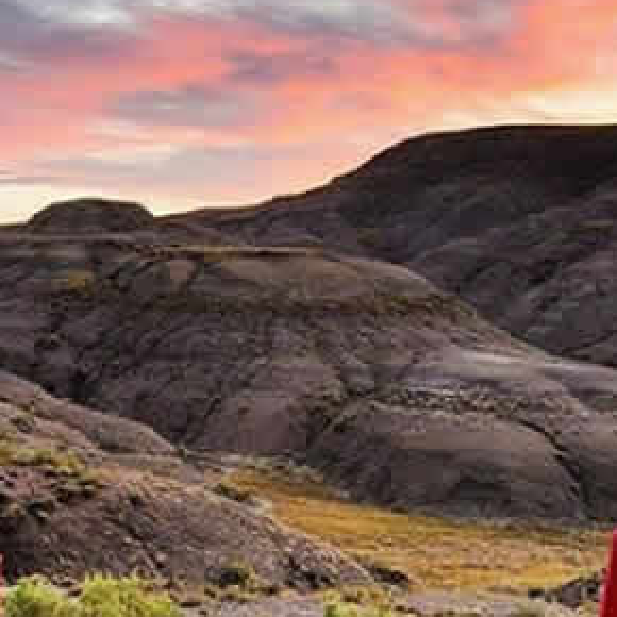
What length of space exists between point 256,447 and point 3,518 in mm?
36174

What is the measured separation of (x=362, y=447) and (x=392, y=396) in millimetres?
5427

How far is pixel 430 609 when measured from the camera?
17.2 metres

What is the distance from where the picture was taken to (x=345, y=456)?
50.9 meters

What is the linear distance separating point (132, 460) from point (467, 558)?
12.6 m

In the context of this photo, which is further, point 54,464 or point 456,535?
point 456,535

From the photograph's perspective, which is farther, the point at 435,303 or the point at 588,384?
the point at 435,303

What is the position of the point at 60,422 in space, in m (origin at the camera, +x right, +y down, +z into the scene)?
(-9.63, 4.44, 45.43)

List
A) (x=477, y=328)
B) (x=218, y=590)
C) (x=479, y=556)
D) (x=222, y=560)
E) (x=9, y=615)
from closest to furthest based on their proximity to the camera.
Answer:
(x=9, y=615) → (x=218, y=590) → (x=222, y=560) → (x=479, y=556) → (x=477, y=328)

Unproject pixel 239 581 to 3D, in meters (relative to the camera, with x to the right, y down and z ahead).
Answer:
(-1.09, 4.31, 18.41)

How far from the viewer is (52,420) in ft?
149

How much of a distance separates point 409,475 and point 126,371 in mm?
23088

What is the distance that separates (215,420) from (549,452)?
1719cm

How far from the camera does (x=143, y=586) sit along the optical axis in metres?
14.8

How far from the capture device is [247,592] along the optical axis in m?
16.2

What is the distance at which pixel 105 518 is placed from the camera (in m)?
19.4

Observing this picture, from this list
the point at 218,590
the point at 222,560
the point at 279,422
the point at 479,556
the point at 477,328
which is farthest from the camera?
the point at 477,328

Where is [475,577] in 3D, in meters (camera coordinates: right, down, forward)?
(3.96, 6.42, 28.12)

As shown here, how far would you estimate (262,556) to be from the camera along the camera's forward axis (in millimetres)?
20862

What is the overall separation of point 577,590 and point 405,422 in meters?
32.6

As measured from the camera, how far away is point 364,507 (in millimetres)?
45403

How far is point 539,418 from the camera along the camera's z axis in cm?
5107

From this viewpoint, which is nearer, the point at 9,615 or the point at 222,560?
the point at 9,615
